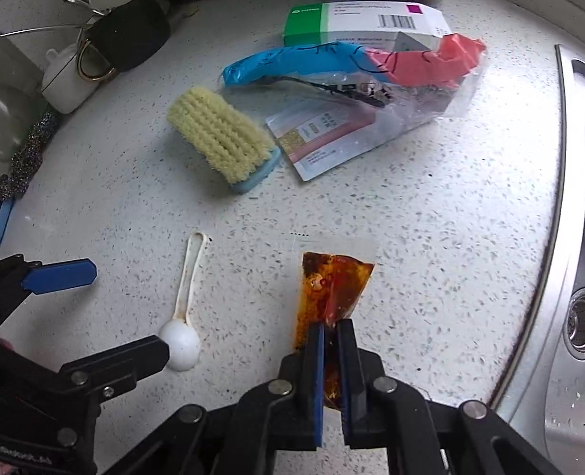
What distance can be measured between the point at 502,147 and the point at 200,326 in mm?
221

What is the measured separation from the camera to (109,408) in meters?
0.163

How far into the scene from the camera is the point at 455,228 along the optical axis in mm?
140

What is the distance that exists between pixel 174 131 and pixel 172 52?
0.454ft

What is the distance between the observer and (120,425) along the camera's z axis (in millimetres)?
157

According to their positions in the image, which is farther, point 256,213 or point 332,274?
point 256,213

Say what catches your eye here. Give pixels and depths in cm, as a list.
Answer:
- red sauce packet (333, 284): 12.4 cm

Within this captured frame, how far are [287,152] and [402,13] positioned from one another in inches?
6.20

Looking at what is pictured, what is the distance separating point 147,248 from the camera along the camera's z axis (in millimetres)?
187

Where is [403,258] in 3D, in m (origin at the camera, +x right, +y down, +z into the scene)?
(0.058, 0.011, 0.143)

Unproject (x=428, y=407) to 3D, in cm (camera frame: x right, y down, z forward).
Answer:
(3.5, 4.5, 6.0)

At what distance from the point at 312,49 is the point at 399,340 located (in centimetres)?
18.1

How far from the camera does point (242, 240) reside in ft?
0.553

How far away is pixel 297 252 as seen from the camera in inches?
6.22

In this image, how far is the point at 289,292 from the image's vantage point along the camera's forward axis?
15.3 cm

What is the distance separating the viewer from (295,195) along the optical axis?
16.8 centimetres

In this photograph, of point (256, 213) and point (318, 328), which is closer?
point (318, 328)
